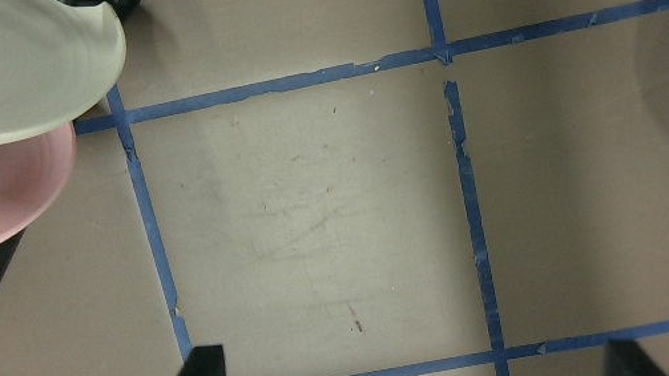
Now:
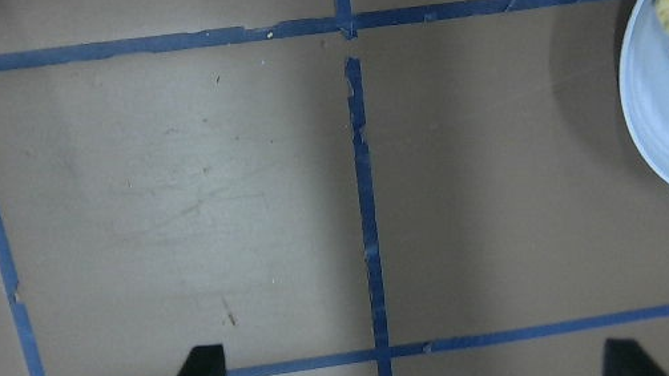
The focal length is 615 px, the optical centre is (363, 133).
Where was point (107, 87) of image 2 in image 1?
[243, 124]
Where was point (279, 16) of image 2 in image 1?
[384, 51]
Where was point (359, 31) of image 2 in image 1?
[454, 57]
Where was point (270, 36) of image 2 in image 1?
[377, 69]
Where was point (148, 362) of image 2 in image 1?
[287, 366]
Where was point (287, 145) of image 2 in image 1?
[398, 163]
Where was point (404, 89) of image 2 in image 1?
[500, 105]
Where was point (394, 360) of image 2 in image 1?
[511, 362]
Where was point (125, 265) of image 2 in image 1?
[264, 278]
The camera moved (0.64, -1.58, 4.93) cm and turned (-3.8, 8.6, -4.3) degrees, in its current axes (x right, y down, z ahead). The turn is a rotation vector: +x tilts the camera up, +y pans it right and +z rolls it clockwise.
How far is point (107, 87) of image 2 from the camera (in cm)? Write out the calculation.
In image 1: (243, 124)
Lens distortion: small
Corrected for the turn = (243, 124) rotated by (3.8, -8.6, 4.3) degrees = (146, 69)
Shift in x = 146 − 107 = 39 px
Pixels from centre = 146 − 363 = -217 px
Depth = (focal length × move right − pixels from centre × move ahead) ÷ shift = (615 × 0.64 − (-217) × 4.93) ÷ 39 = (393.6 − (-1069.81)) ÷ 39 = 1463.41 ÷ 39 = 37.5 cm
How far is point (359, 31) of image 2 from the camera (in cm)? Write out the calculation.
In image 1: (454, 57)
Lens distortion: small
Corrected for the turn = (454, 57) rotated by (3.8, -8.6, 4.3) degrees = (368, 20)
Shift in y = 20 − 31 = -11 px
Pixels from centre = 20 − 133 = -113 px
Depth = (focal length × move down − pixels from centre × move ahead) ÷ shift = (615 × (-1.58) − (-113) × 4.93) ÷ (-11) = (-971.7 − (-557.09)) ÷ (-11) = -414.61 ÷ (-11) = 37.7 cm
